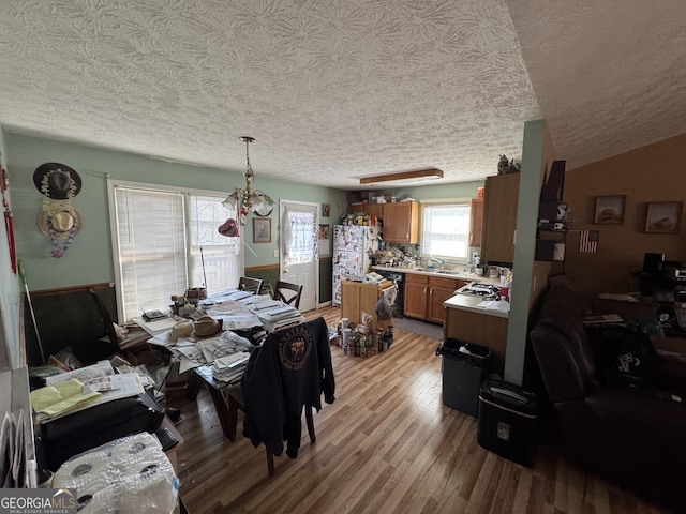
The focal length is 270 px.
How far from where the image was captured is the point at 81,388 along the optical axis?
1113mm

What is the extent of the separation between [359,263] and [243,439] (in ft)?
10.4

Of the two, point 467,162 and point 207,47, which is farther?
point 467,162

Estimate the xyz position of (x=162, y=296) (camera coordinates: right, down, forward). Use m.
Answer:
(-2.16, 0.47, 3.24)

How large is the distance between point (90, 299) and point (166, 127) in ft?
6.54

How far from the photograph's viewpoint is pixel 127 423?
3.48 feet

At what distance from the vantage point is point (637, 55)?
50.5 inches

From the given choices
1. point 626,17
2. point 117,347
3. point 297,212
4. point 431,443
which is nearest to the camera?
point 626,17

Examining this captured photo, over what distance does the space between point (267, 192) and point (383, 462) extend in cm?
366

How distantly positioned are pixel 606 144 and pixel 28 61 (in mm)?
4314

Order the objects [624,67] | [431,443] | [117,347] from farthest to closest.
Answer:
[117,347], [431,443], [624,67]

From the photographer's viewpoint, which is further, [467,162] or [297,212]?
[297,212]

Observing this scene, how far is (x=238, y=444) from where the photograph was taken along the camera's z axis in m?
1.97

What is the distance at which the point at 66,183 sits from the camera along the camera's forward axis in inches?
101

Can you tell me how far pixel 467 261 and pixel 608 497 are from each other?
325cm

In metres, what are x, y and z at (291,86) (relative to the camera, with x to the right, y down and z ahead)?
(-0.27, -0.90, 1.42)

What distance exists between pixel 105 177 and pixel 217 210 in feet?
3.85

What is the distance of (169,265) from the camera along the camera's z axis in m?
3.29

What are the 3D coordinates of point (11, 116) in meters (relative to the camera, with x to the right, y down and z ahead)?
(-2.32, -0.99, 1.89)

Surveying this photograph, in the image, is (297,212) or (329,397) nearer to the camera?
(329,397)

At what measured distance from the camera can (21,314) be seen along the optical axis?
2.16 meters

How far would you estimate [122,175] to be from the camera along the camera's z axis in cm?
287

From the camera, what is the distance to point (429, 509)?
1.52 meters
